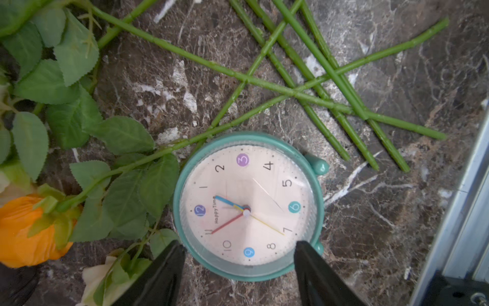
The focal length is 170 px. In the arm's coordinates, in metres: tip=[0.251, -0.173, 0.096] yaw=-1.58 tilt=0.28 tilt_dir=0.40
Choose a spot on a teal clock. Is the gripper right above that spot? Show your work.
Teal clock: pixel (248, 205)
Going straight down, the gripper lands at: (244, 212)
Error right in the image ~ 0.003 m
Error up in the image ~ 0.004 m
Image right, in the arm's axes = (cos(yaw), sin(yaw)) = (cos(-1.58), sin(-1.58)) = (-0.009, -1.000)
Image up, in the arm's axes = (-sin(yaw), cos(yaw)) = (1.000, -0.009)
Move = error right * image right + error up * image up = 0.003 * (-0.009, -1.000) + 0.004 * (1.000, -0.009) = (0.004, -0.003) m
New position = tip + move = (0.251, -0.173) + (0.004, -0.003) = (0.255, -0.176) m
Distance to move = sqrt(0.004**2 + (-0.003)**2) = 0.005 m
Lined up (within 0.02 m)? 0.005 < 0.02, so yes
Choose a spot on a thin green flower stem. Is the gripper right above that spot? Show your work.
Thin green flower stem: pixel (321, 43)
Going straight down, the gripper lands at: (244, 212)
Error right in the image ~ 0.059 m
Error up in the image ~ 0.122 m
Image right, in the arm's axes = (cos(yaw), sin(yaw)) = (cos(-1.58), sin(-1.58)) = (-0.009, -1.000)
Image up, in the arm's axes = (-sin(yaw), cos(yaw)) = (1.000, -0.009)
Move = error right * image right + error up * image up = 0.059 * (-0.009, -1.000) + 0.122 * (1.000, -0.009) = (0.121, -0.060) m
New position = tip + move = (0.251, -0.173) + (0.121, -0.060) = (0.372, -0.233) m
Distance to move = sqrt(0.121**2 + (-0.060)**2) = 0.135 m
Lined up (within 0.02 m)? 0.135 >= 0.02, so no
